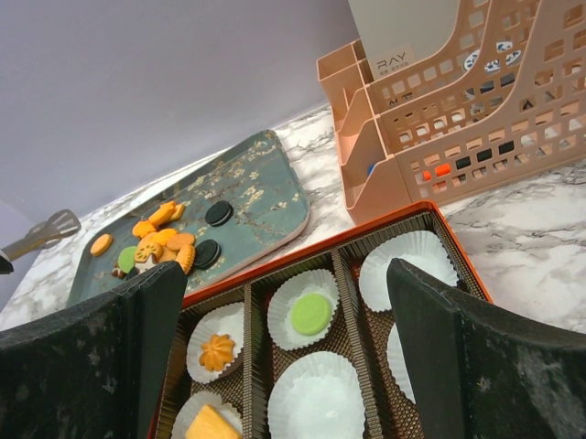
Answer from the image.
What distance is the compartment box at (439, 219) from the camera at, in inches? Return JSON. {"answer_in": 12.7}
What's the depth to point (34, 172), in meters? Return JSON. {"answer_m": 0.806}
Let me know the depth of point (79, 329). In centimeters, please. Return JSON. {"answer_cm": 8.1}
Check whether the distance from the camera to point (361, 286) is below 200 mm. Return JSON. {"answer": false}
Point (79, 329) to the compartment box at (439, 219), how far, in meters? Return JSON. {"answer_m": 0.303}
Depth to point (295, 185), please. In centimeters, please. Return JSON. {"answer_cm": 54.1}
